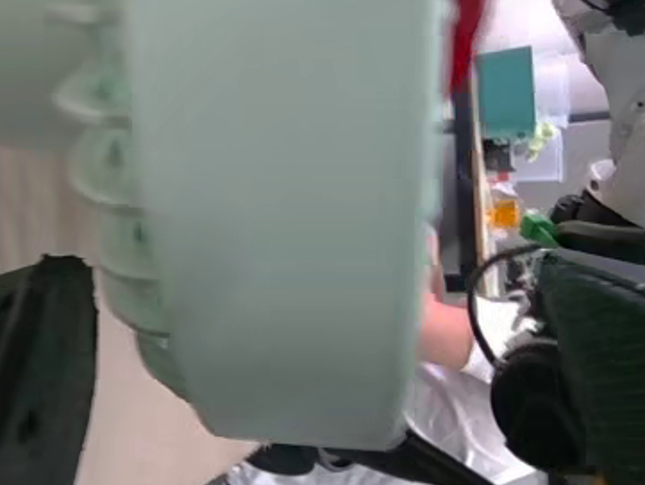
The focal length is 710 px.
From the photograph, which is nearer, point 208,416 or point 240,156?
point 240,156

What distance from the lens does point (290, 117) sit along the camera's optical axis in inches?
2.56

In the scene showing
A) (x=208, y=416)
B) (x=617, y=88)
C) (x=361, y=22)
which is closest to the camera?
(x=361, y=22)

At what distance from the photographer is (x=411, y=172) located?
0.217 feet

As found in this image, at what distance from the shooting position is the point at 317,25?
0.06 meters

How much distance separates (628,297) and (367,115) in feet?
0.13

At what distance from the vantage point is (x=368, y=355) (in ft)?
0.25

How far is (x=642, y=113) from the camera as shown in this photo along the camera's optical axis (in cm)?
27.2

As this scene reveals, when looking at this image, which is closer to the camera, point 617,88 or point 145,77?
point 145,77

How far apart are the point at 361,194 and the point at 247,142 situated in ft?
0.04

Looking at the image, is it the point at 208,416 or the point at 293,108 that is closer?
the point at 293,108

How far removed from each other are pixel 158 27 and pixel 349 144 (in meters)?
0.02

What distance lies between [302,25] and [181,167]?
17 millimetres

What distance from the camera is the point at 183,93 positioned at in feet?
0.21

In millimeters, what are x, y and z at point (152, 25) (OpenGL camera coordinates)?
(-16, 20, -64)

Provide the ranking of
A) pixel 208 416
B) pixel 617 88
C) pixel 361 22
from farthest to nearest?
pixel 617 88 → pixel 208 416 → pixel 361 22

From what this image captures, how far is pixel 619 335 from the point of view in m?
0.08

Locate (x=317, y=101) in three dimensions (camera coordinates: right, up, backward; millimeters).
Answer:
(-1, 13, -65)

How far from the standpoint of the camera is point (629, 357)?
0.263 ft

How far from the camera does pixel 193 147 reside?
0.07 meters

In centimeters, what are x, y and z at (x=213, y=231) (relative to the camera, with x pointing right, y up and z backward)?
(-1.1, 0.1, -6.9)
